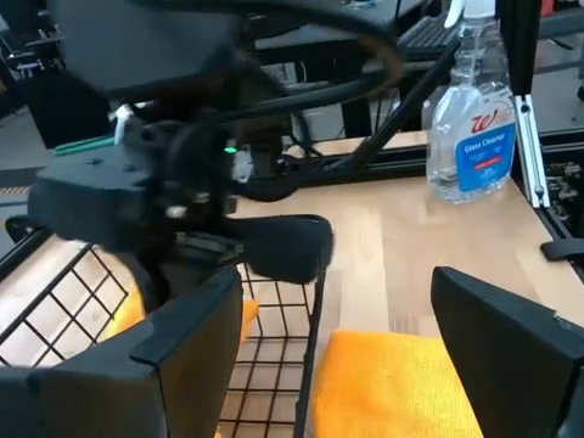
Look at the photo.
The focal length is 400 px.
[request] How much distance separates the camera from the bench near (421, 260) (mm)?
[reply] 443 millimeters.
[request] Estimate the true distance between the spot at pixel (69, 163) and the bench near (421, 260). Give it in mm.
[reply] 364 millimeters.
[request] I'd like the distance from the camera to the spot at pixel (69, 163). Give it in mm.
[reply] 198 millimeters.
